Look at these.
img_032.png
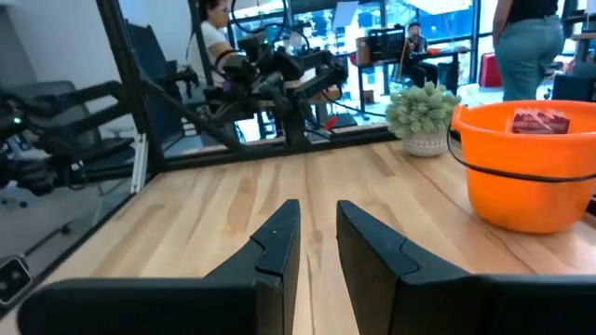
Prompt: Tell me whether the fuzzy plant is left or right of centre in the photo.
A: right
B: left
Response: A: right

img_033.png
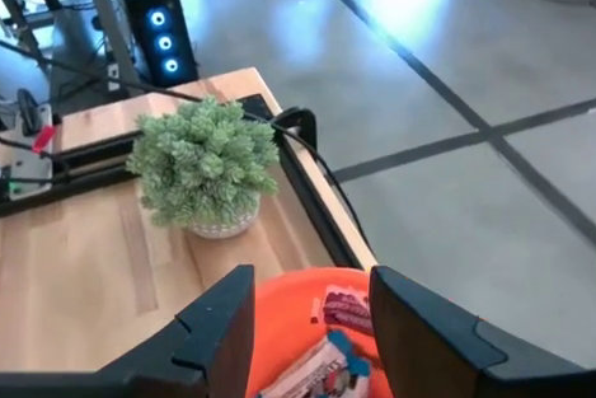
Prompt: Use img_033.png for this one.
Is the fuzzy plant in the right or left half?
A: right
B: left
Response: B: left

